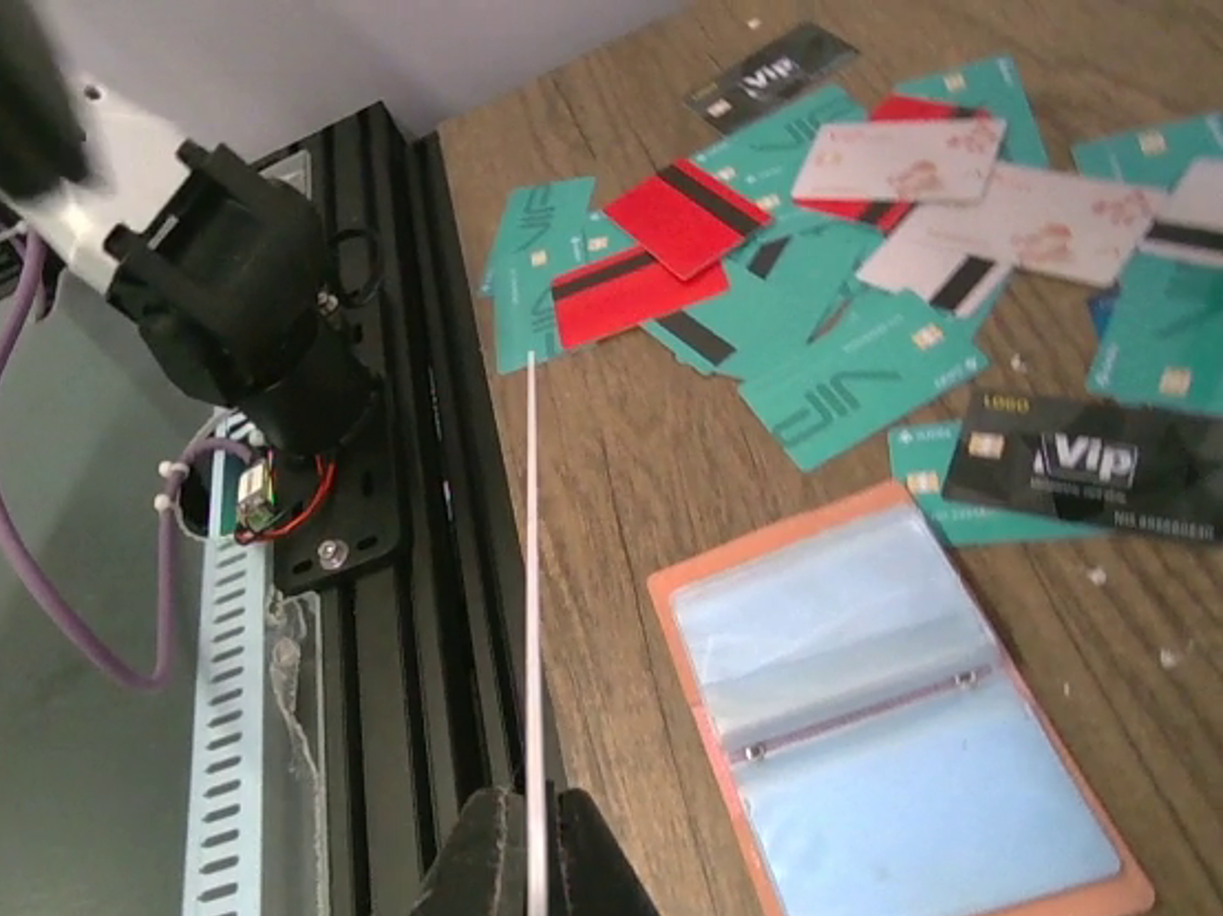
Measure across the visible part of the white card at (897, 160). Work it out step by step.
Physical span ~ 8.5 cm
Endpoints: (806, 160), (994, 160)
Apparent span = 994 - 806 = 188 px
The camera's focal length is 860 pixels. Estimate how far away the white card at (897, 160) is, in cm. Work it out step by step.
Distance from the camera = focal length * physical span / apparent span = 860 * 8.5 / 188 = 38.9 cm
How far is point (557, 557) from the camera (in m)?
0.375
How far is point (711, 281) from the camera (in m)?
0.417
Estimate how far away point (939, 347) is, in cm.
35.3
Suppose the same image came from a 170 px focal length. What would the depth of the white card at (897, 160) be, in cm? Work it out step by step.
Distance from the camera = focal length * physical span / apparent span = 170 * 8.5 / 188 = 7.7 cm
